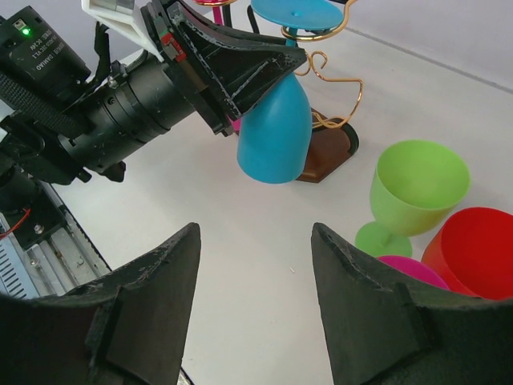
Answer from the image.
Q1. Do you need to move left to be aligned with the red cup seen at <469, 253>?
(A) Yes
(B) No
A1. B

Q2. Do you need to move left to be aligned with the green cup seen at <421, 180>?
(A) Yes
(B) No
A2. B

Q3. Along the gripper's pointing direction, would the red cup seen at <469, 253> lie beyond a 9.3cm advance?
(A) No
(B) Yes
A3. A

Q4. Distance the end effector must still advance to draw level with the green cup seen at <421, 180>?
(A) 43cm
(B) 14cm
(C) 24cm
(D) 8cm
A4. B

